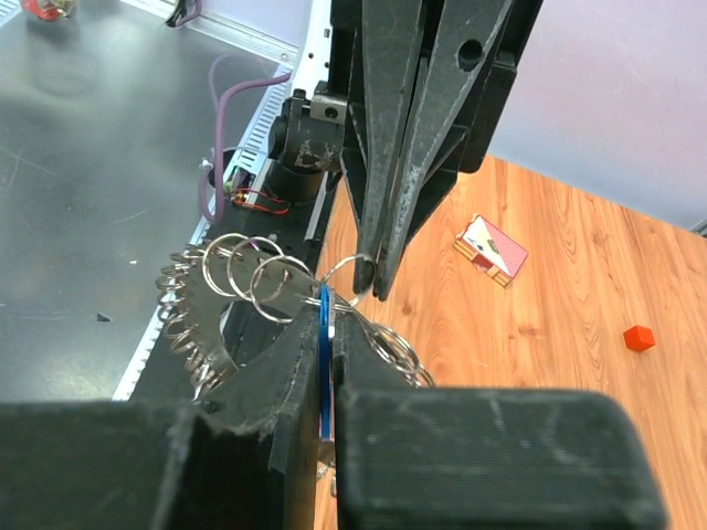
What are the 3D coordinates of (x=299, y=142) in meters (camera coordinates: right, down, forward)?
(-0.055, -0.124, 0.481)

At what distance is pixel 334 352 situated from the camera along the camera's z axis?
10.6 centimetres

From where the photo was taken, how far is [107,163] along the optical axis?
537 mm

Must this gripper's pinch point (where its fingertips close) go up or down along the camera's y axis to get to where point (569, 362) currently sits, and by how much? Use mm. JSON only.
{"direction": "down", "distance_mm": 106}

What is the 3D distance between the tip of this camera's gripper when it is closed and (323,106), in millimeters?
356

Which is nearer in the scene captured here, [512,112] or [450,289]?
[450,289]

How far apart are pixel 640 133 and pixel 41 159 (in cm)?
86.6

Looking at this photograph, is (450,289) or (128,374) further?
(450,289)

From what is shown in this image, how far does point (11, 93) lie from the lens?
54.9 centimetres

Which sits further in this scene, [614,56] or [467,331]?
[614,56]

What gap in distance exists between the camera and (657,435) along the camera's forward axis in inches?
22.93

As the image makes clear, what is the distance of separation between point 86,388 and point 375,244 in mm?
369

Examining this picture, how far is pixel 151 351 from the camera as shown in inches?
17.40

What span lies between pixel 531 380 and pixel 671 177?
0.529 meters

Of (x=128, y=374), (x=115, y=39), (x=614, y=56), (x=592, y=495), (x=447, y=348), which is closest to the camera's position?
(x=592, y=495)

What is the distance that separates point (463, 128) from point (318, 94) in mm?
309

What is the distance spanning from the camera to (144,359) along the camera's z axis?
436 millimetres

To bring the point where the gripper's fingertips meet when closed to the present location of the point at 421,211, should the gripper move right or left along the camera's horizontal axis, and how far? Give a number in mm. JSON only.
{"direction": "right", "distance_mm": 34}

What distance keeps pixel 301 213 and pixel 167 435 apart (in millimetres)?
559

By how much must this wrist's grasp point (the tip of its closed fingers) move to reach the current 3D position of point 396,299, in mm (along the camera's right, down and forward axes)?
(58, 24, 417)

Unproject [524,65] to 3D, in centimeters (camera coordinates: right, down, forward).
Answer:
(26.3, -30.8, 72.8)

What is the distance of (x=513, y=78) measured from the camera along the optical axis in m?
0.176

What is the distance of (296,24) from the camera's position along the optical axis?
2.438 ft

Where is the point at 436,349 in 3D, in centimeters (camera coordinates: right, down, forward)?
(9.6, 9.7, 54.7)

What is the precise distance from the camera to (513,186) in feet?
2.492

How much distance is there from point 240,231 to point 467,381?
31.0 centimetres

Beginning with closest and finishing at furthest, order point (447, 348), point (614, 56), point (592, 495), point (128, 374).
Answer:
point (592, 495), point (128, 374), point (447, 348), point (614, 56)
